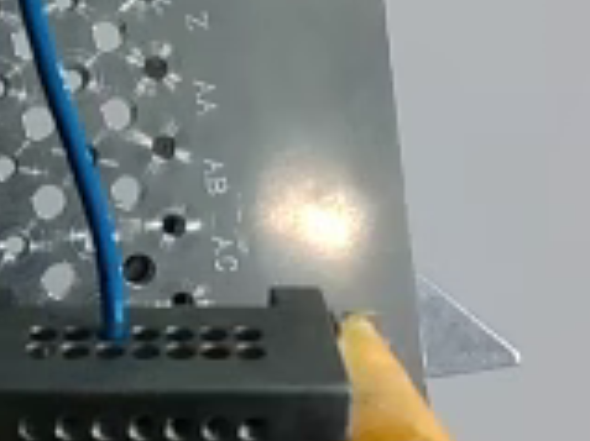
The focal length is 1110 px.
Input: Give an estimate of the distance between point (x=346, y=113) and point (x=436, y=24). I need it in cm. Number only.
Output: 4.1
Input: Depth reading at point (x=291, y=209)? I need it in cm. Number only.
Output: 28.9
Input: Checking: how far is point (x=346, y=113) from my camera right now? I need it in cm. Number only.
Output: 29.3
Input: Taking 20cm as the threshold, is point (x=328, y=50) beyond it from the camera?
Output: yep
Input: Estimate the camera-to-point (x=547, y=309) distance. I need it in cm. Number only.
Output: 32.9
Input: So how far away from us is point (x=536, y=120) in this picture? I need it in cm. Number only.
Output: 32.4
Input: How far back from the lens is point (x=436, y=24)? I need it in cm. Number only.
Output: 31.3
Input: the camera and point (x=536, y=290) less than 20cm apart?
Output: nope
